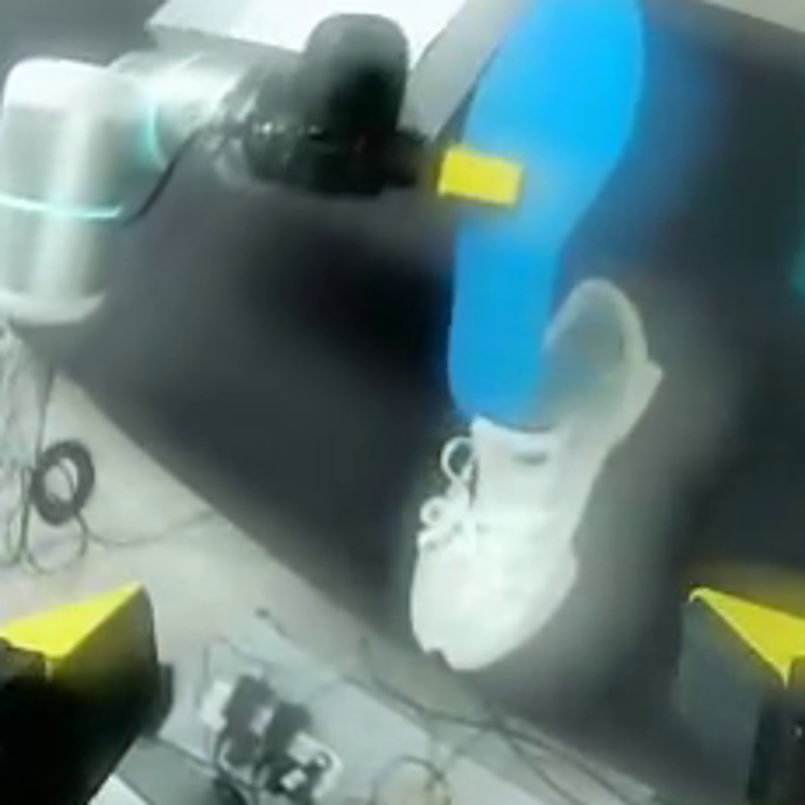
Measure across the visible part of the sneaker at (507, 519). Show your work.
True span ~ 28.1 cm
Edges: (446, 662), (608, 285)
Span in the image = sqrt((608 - 446)**2 + (662 - 285)**2) = 410 px
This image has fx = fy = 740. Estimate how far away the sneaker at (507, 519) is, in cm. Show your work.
Depth = focal length * true span / span in the image = 740 * 28.1 / 410 = 50.7 cm
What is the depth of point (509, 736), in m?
1.10
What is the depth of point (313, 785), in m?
1.06
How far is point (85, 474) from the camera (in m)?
1.57
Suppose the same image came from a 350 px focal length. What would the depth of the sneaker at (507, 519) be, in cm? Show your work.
Depth = focal length * true span / span in the image = 350 * 28.1 / 410 = 24.0 cm
